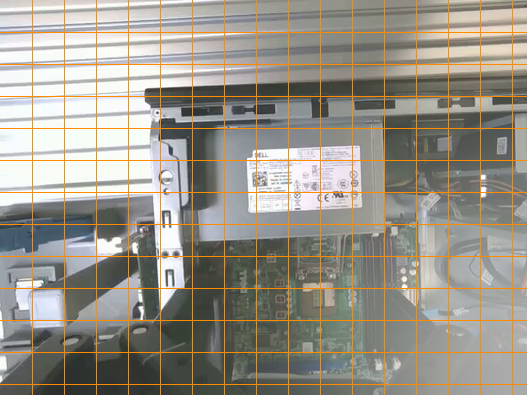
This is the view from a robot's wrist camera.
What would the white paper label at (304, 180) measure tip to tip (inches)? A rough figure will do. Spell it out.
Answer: three inches
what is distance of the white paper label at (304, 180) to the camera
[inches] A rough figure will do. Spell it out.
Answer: nine inches
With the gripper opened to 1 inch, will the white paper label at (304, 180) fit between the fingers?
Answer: nope
